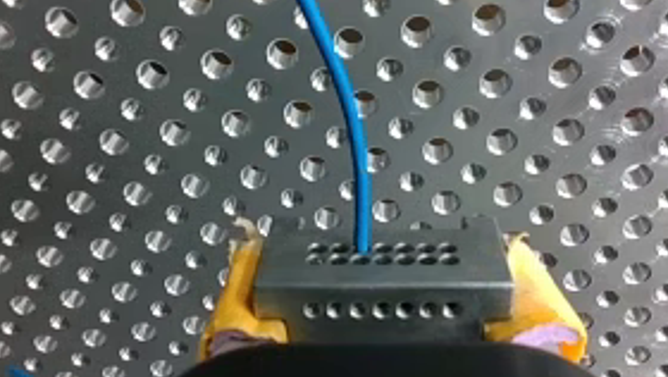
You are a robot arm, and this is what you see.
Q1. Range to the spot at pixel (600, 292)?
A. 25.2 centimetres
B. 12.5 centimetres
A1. A.

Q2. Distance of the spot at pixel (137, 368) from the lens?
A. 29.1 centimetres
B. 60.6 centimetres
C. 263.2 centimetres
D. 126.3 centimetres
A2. A.

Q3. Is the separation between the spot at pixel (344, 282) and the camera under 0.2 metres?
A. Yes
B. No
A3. A.

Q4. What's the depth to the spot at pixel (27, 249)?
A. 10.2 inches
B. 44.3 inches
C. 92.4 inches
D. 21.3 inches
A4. A.

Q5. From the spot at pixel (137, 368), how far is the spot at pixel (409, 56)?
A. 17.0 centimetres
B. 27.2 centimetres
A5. A.

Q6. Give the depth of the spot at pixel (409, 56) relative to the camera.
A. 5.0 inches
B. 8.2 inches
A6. B.

